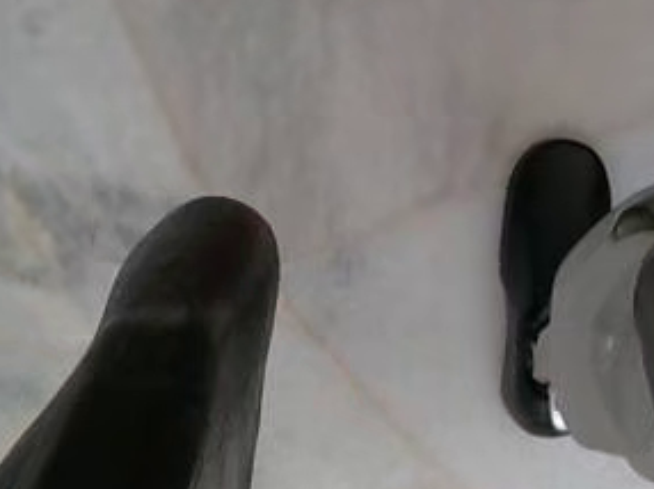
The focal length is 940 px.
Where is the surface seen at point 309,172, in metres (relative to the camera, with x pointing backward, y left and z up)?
(-0.633, 0.011, 0.049)

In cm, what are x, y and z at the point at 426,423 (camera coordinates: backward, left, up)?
(-64.8, -7.0, -12.5)

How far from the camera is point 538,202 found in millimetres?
601

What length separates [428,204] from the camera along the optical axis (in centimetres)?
62.9

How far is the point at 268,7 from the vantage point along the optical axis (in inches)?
24.41

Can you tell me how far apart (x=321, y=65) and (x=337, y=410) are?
238 mm

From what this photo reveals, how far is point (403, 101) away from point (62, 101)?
23.1 centimetres

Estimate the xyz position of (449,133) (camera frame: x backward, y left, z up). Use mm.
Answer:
(-622, -83, 75)

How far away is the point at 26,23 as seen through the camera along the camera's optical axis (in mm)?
635

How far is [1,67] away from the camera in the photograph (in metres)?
0.640

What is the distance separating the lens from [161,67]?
63.2 cm

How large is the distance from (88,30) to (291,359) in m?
0.263

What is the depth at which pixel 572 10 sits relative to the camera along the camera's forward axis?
0.603 metres

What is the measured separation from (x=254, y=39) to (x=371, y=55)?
0.259 feet

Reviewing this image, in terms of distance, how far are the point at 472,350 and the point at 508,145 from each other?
5.66 inches

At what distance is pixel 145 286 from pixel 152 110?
0.568m

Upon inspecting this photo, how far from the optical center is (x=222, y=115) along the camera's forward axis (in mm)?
633

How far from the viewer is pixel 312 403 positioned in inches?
25.71
